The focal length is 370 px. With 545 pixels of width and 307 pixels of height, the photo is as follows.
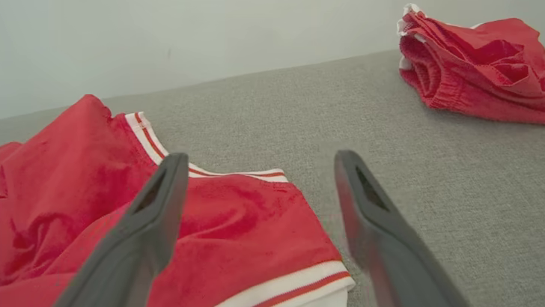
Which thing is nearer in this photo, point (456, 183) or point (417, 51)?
point (456, 183)

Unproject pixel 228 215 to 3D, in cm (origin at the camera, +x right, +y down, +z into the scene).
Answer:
(-2.8, 3.8, 22.9)

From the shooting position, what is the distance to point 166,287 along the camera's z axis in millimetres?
190

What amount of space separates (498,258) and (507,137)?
0.398 ft

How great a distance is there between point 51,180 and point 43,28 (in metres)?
0.505

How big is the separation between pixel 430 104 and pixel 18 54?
2.237 ft

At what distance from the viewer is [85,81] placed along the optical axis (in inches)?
26.19

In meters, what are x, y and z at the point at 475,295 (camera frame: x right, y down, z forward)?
(0.103, 0.072, 0.184)

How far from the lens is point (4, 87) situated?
664mm

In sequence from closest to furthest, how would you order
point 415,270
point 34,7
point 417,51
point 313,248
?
1. point 415,270
2. point 313,248
3. point 417,51
4. point 34,7

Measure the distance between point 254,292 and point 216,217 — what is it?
0.175 ft

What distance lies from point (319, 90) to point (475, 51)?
0.494 feet

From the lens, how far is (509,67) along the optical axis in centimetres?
26.4

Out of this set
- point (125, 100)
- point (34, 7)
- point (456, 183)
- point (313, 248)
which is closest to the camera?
point (313, 248)

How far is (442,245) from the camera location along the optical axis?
209 millimetres

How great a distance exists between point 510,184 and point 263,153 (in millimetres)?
178

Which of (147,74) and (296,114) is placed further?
(147,74)

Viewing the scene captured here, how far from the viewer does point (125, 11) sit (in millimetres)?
608

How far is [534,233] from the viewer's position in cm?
20.8

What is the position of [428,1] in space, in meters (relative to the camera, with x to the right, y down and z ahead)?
(0.264, -0.259, 0.616)

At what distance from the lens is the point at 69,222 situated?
22.3 cm

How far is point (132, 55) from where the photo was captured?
645mm

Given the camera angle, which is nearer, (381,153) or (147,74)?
(381,153)
